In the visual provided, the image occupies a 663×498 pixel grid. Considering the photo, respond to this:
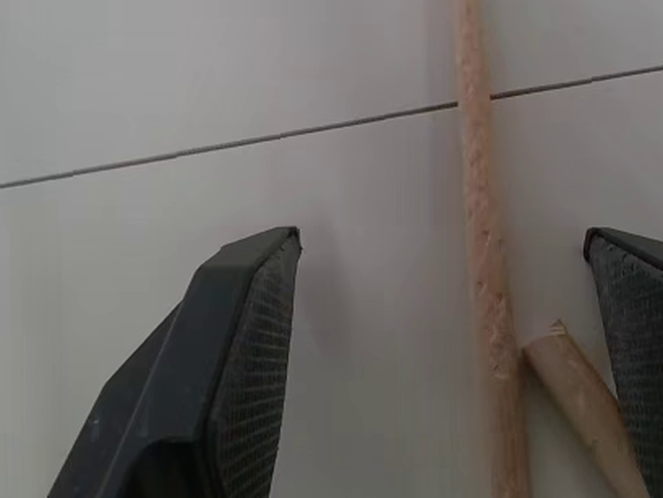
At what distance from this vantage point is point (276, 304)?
86 mm

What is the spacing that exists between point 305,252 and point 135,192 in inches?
1.35

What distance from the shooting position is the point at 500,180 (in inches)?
4.12

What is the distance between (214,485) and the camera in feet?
0.210

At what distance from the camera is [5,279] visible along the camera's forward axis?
11.9cm

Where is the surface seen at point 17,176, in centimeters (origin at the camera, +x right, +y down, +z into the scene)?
(-5.9, -1.4, 12.4)

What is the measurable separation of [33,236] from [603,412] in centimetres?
10.1

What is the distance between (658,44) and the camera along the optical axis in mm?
110

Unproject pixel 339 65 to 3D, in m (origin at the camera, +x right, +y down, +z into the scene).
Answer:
(0.001, -0.034, 0.118)

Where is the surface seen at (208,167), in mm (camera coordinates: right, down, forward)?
(-22, -15, 118)

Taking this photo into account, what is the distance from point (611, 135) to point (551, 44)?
0.066 feet

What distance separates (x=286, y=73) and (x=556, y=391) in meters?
0.073

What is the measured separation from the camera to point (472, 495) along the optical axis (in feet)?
0.311

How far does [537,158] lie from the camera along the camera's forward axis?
4.17 inches

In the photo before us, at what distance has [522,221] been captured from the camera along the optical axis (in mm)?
103

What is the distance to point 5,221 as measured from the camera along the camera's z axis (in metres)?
0.122

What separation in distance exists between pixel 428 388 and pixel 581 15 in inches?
2.87
